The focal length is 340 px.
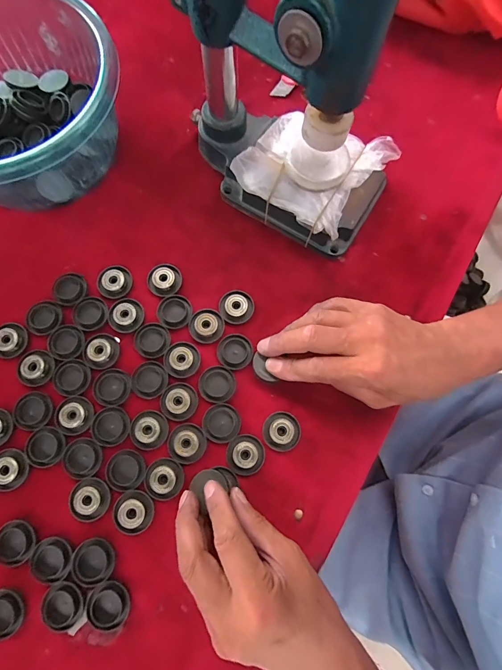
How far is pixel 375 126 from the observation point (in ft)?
1.33

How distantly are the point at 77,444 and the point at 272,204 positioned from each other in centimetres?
28.0

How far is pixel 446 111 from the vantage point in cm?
40.2

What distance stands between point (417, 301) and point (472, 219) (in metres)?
0.12

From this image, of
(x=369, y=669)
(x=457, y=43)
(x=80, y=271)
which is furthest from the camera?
(x=457, y=43)

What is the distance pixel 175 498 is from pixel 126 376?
11.4 cm

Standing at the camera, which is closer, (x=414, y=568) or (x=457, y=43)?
(x=414, y=568)

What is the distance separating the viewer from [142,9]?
42.7 cm

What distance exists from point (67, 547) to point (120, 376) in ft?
0.46

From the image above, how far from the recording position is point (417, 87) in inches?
16.20

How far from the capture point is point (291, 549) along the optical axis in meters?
0.25

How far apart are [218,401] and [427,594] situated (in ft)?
0.98

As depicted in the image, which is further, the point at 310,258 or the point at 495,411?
the point at 495,411

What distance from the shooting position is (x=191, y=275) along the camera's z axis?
0.34 meters

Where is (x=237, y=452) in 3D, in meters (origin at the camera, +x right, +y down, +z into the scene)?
(-0.011, 0.101, 0.294)

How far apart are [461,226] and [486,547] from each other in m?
0.30

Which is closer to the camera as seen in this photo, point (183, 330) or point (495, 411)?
point (183, 330)

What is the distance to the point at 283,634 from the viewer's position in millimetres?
206

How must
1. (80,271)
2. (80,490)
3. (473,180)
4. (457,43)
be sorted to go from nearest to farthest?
(80,490) < (80,271) < (473,180) < (457,43)

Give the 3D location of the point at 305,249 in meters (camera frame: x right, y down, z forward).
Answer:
(0.056, -0.087, 0.352)

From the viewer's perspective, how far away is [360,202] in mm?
336

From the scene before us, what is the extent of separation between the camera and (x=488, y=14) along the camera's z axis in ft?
1.21

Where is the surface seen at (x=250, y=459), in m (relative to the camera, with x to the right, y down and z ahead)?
(-0.001, 0.106, 0.294)
